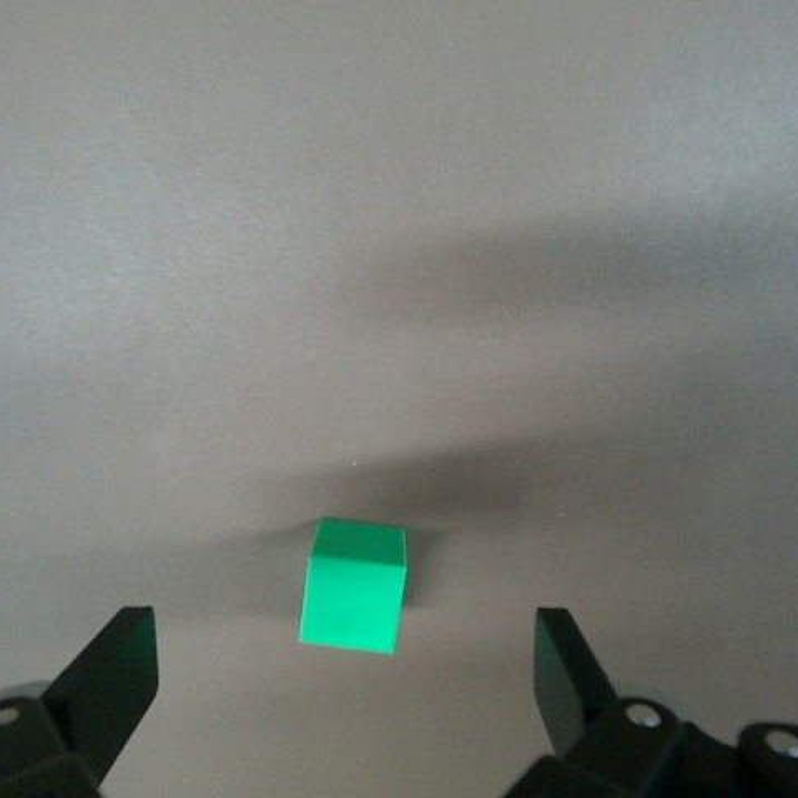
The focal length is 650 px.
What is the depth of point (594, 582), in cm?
25.2
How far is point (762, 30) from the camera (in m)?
0.212
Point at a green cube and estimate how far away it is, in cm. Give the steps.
Location: (358, 561)
Opposite edges: (346, 646), (363, 524)
Size in the image = sqrt((363 - 346)^2 + (646 - 524)^2) = 123 px
Real size: about 4.4 cm
Distance = focal length * real size / size in the image = 650 * 4.4 / 123 = 23.3 cm
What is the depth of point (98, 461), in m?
0.247
